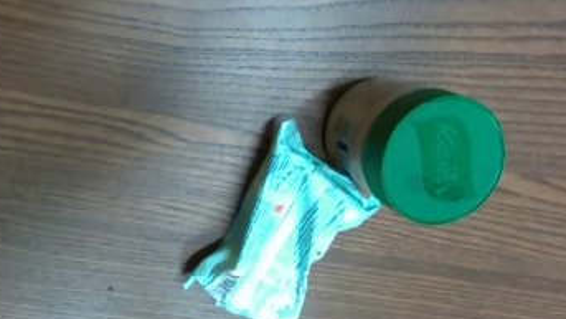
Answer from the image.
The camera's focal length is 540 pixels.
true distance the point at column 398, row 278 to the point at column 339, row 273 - 1.7in
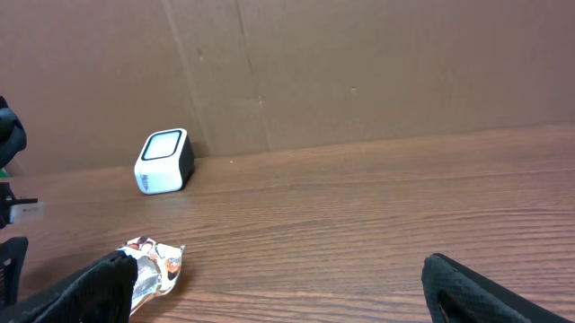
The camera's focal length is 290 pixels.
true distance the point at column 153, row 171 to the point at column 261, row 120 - 9.4in
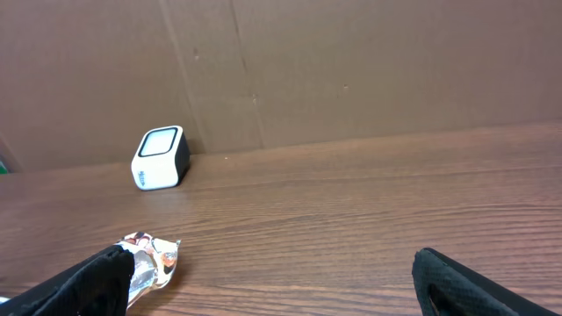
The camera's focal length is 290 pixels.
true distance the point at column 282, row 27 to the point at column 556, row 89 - 19.7in
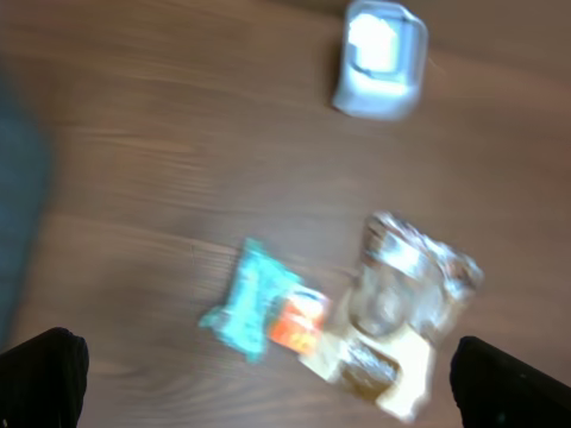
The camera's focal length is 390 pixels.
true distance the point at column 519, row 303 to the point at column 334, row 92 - 15.7in
